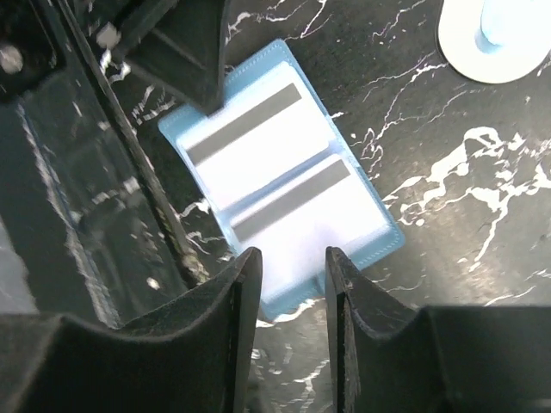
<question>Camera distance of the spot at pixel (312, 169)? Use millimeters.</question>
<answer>237 mm</answer>
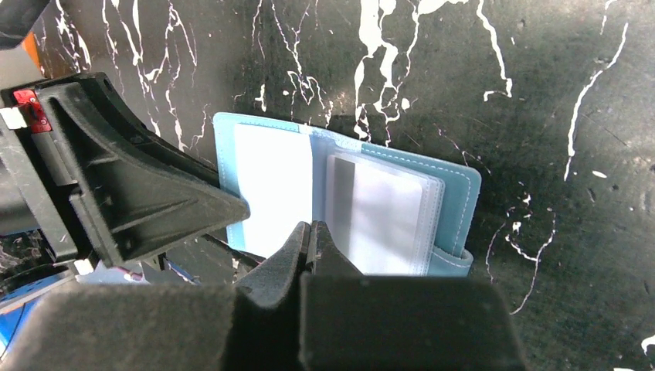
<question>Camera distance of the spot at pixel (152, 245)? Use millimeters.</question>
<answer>204 mm</answer>
